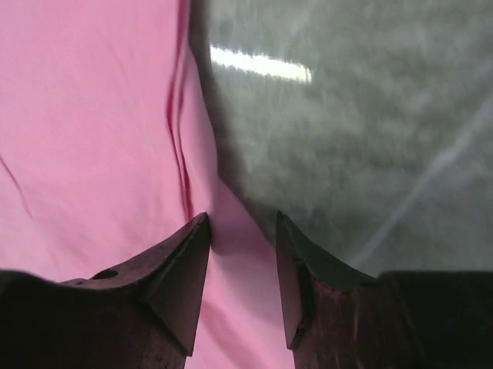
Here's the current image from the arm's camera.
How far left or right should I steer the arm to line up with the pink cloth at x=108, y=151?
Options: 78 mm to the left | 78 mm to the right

78 mm to the left

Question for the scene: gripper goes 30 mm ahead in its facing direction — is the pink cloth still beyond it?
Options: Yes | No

Yes

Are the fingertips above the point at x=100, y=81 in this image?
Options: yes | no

no

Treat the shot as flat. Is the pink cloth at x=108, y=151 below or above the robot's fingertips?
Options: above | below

above

